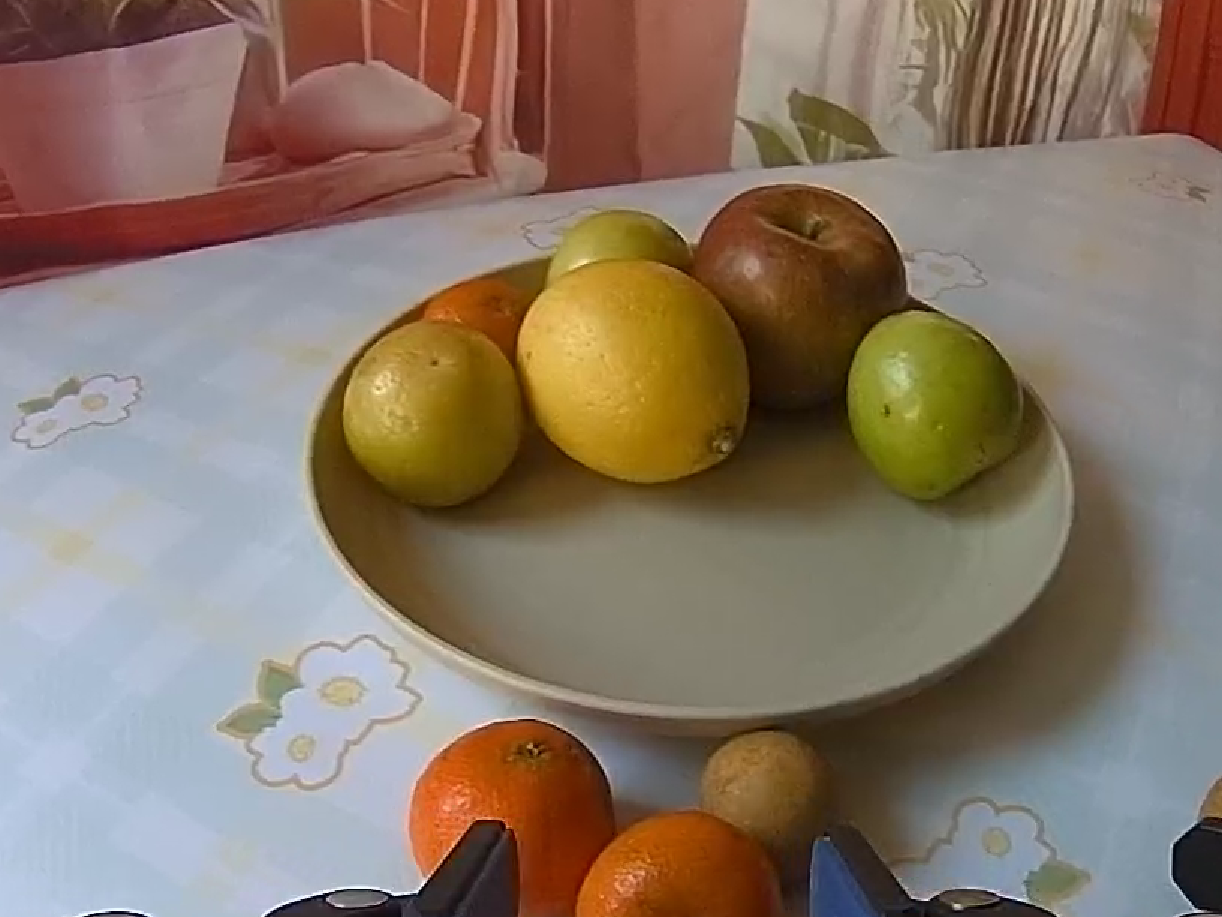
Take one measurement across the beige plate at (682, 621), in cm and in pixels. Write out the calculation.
Physical span ≈ 16.7 cm
Edge pixels: (332, 554), (1061, 559)
Span in the image = √((1061 − 332)² + (559 − 554)²) = 729 px
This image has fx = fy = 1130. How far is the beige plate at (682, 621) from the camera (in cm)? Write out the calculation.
Distance = focal length × physical span ÷ span in the image = 1130 × 16.7 ÷ 729 = 25.9 cm
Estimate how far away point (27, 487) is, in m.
0.298
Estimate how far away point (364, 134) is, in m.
0.504
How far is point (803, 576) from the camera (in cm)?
27.6
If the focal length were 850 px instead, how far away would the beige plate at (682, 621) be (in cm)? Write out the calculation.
Distance = focal length × physical span ÷ span in the image = 850 × 16.7 ÷ 729 = 19.5 cm
